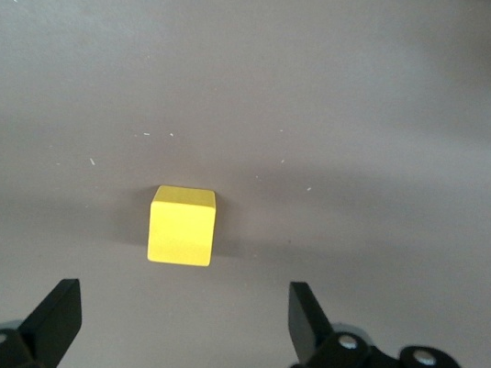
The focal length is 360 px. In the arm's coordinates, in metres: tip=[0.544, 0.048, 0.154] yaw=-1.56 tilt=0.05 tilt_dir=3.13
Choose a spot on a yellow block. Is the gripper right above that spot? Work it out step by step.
Yellow block: at (182, 210)
Spot straight below the gripper: (196, 213)
Offset right in the image ≈ -0.011 m
Offset up in the image ≈ 0.003 m
Image right, in the arm's axes = (cos(yaw), sin(yaw)) = (cos(-1.56), sin(-1.56)) = (0.011, -1.000)
Image up, in the arm's axes = (-sin(yaw), cos(yaw)) = (1.000, 0.011)
Move = offset right × image right + offset up × image up = -0.011 × (0.011, -1.000) + 0.003 × (1.000, 0.011) = (0.003, 0.011) m
Goal = tip + move = (0.544, 0.048) + (0.003, 0.011) = (0.547, 0.059) m
Length of the move = √(0.003² + 0.011²) = 0.011 m
Lined up (within 0.02 m)? 0.011 < 0.02, so yes
